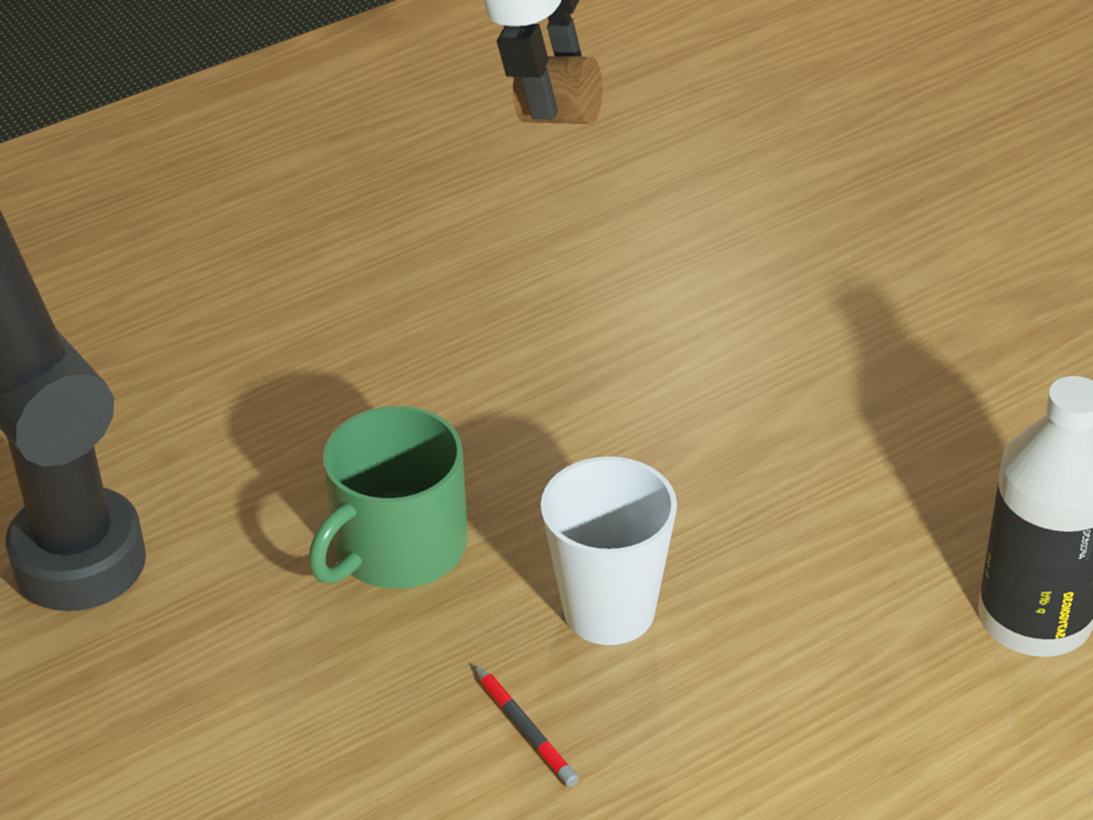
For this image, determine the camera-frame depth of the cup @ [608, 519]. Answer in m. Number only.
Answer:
1.32
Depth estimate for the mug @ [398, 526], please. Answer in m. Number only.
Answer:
1.31
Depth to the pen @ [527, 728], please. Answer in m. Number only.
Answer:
1.25
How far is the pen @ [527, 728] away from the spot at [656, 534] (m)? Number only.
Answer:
0.13
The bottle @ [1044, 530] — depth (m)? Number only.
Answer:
1.23
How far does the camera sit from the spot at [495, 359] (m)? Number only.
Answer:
1.50
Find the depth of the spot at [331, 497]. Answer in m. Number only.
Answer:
1.32
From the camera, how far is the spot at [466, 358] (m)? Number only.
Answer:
1.50
